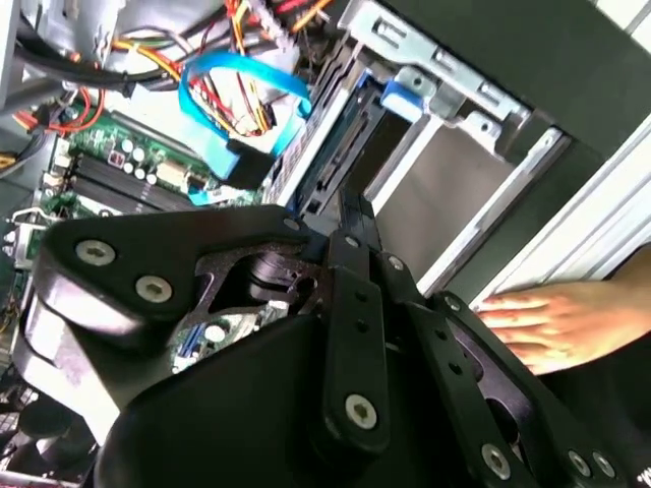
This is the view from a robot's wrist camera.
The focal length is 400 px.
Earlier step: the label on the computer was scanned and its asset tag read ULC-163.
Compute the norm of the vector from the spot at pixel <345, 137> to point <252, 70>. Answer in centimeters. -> 5.6 cm
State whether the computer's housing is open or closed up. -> open
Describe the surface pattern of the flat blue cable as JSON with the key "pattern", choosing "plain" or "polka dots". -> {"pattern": "plain"}
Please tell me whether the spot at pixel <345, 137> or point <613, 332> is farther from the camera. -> point <613, 332>
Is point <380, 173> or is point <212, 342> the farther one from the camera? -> point <212, 342>
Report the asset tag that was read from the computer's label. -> ULC-163
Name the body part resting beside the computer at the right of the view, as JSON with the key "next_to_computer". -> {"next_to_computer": "hand"}
